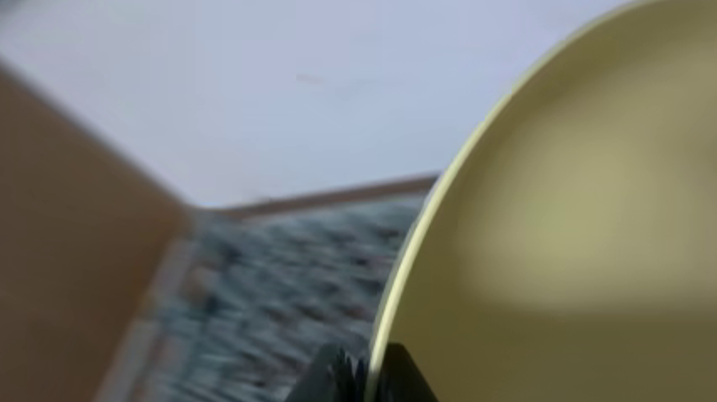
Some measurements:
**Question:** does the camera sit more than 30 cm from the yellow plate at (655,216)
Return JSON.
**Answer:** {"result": false}

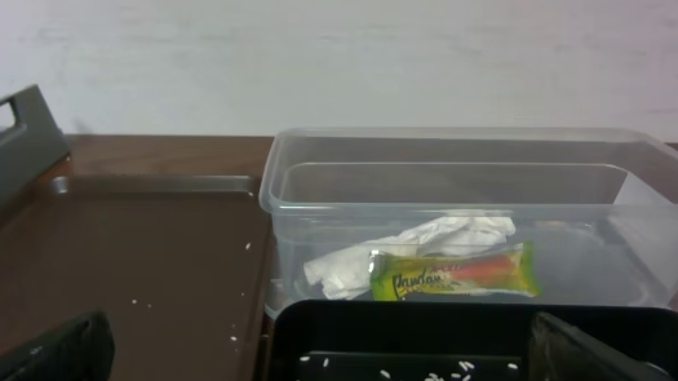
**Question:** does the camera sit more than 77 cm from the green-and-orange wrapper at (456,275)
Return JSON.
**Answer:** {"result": false}

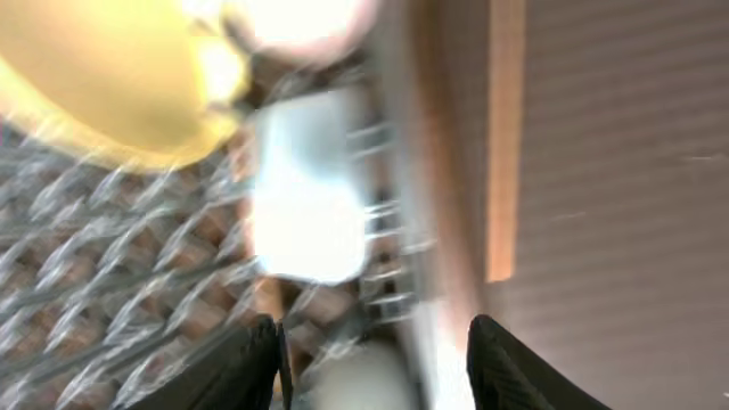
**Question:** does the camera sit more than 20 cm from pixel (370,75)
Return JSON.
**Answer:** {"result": true}

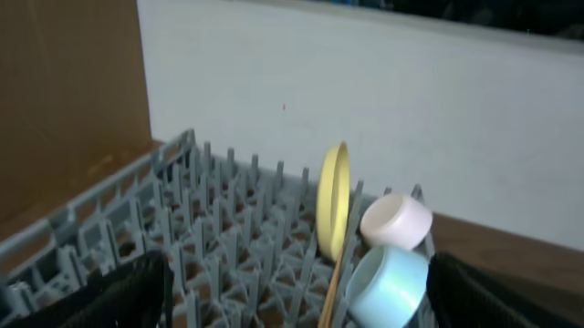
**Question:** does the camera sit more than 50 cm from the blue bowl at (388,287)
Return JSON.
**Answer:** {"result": false}

